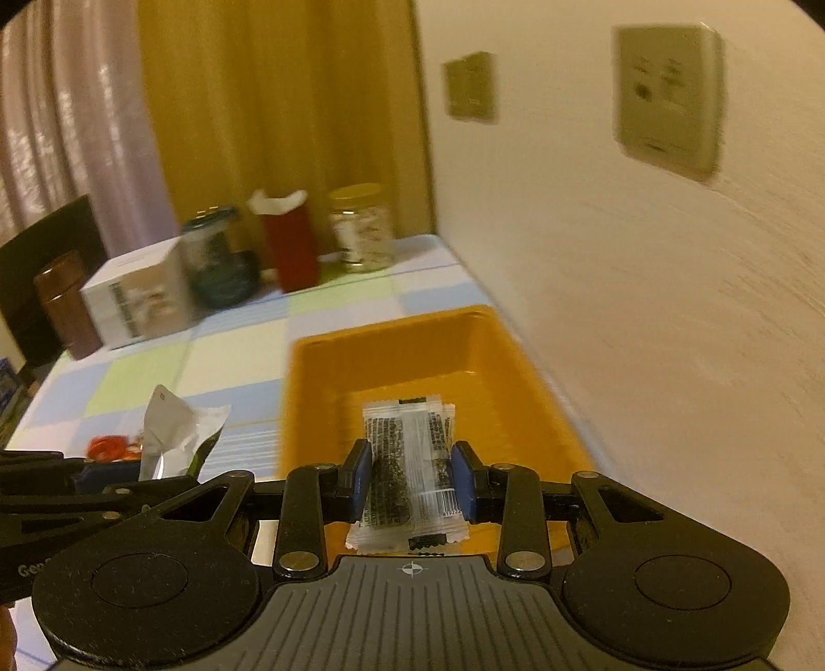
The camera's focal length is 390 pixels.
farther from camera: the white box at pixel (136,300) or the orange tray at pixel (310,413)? The farther one is the white box.
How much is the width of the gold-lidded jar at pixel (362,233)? It measures about 10.1 cm.
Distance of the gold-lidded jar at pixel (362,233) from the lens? It's 61.4 cm away.
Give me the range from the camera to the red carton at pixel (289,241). 58.0 cm from the camera.
